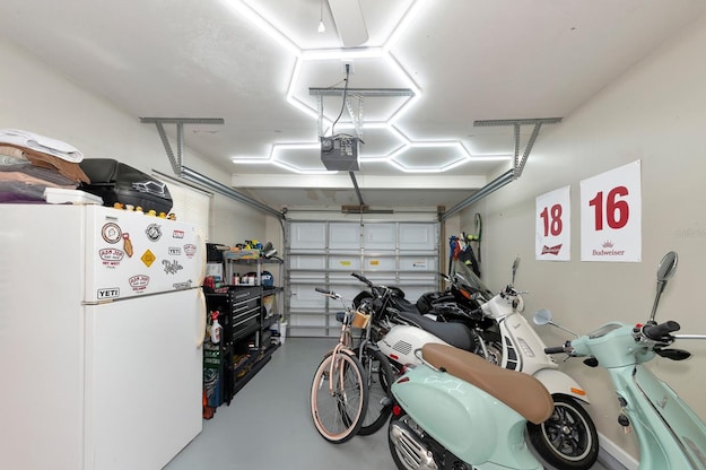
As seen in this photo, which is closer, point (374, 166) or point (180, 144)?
point (180, 144)

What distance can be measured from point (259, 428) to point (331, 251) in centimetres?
334

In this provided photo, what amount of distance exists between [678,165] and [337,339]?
473 centimetres

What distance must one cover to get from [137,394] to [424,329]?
207 centimetres

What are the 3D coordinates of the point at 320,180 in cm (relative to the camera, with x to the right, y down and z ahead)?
(-48, -82, 411)

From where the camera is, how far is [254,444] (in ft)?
6.99

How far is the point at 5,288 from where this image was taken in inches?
54.5

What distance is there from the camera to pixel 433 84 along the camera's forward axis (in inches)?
74.6

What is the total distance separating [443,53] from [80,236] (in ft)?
7.13

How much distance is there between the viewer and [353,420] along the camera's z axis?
2.19 m

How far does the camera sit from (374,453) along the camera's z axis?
2035 millimetres

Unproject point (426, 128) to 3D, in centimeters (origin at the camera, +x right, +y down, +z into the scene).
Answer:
(70, -101, 261)

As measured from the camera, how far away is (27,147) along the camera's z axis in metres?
1.37

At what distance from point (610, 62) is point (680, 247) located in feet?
3.72

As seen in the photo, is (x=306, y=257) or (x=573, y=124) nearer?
(x=573, y=124)

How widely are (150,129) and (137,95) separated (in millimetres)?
608

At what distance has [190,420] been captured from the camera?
211 cm

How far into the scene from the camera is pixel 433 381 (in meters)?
1.53

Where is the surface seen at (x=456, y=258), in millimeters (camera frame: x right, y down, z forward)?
(1563, 344, 4152)

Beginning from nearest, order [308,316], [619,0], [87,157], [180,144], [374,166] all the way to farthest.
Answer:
[619,0] → [87,157] → [180,144] → [374,166] → [308,316]

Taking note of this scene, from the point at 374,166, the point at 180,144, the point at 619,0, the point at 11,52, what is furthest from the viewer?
the point at 374,166

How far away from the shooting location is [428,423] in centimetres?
148
